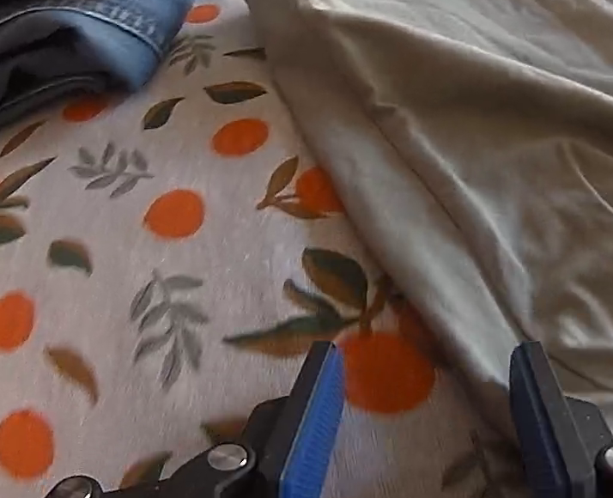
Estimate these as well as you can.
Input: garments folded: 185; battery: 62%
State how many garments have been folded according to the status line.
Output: 185 garments
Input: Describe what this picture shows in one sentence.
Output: A gripper with two dark, blue-lined fingers is held over a pale fabric printed with orange fruit and leaves, with a beige cloth on the right and folded denim at the top left.
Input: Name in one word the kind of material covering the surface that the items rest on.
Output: Fabric
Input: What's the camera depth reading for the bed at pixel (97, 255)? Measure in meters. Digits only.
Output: 0.161
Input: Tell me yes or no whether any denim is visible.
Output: Yes, at the top left.
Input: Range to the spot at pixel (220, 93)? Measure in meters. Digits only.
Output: 0.207
